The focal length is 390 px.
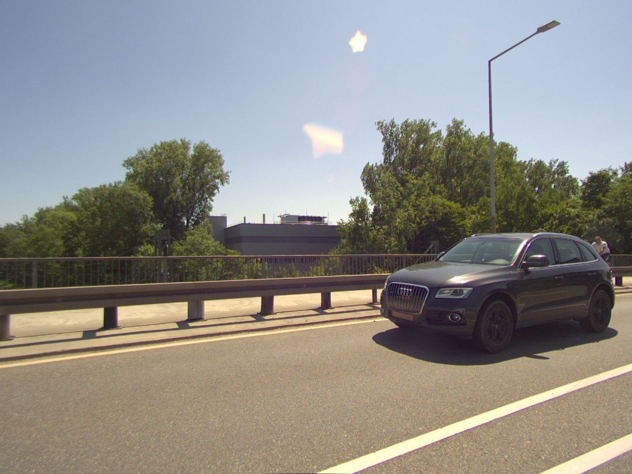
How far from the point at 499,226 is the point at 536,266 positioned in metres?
43.1

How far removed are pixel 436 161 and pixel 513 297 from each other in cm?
6133

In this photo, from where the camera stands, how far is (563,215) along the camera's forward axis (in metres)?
38.9

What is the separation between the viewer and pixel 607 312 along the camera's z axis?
7.06 m

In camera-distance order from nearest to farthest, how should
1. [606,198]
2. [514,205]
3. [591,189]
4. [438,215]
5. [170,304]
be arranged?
1. [170,304]
2. [606,198]
3. [591,189]
4. [514,205]
5. [438,215]

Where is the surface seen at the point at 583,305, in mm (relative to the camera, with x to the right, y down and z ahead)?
(4487, 1103, 6585)

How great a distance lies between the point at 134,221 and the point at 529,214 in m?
67.4

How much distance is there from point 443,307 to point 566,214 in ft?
134

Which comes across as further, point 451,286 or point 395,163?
point 395,163

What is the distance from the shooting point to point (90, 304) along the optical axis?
18.3 ft

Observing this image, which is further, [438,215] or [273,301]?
[438,215]

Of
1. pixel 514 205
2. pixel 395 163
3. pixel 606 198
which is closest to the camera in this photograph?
pixel 606 198

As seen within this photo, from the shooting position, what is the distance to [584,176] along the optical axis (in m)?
34.3

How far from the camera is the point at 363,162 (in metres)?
78.2

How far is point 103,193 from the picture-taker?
7734 centimetres

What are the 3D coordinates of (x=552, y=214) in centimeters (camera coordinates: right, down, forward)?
(2408, -222, 3992)

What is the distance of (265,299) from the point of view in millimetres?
7327

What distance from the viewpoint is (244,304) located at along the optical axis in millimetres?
8095

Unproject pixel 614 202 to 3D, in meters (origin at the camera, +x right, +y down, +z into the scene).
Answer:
(22.24, -2.48, 29.32)

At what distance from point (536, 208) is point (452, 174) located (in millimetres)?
25975

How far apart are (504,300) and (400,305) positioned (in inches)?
56.5

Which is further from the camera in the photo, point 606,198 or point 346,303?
point 606,198

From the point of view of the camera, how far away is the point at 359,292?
10.1 metres
